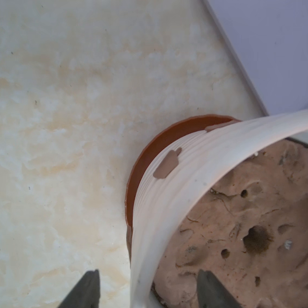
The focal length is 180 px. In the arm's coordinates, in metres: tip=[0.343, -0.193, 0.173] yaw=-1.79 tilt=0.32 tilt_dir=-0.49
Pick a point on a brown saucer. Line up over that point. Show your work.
Brown saucer: pixel (137, 168)
Where the gripper would land: (142, 274)
Gap right in the picture ~ 0.006 m (measured in the arm's xy plane; from this camera angle, the point appears left of the landing spot)
Gap up in the picture ~ 0.031 m
Picture right, in the arm's axes = (cos(yaw), sin(yaw)) = (cos(-1.79), sin(-1.79)) = (-0.217, -0.976)
Picture up, in the arm's axes = (-sin(yaw), cos(yaw)) = (0.976, -0.217)
Move = gap right * picture right + gap up * picture up = 0.006 * (-0.217, -0.976) + 0.031 * (0.976, -0.217) = (0.029, -0.013) m
Goal = tip + move = (0.343, -0.193) + (0.029, -0.013) = (0.372, -0.206) m
Length of the move = sqrt(0.029**2 + (-0.013)**2) = 0.032 m
Lined up before moving (within 0.02 m)? 0.032 >= 0.02, so no
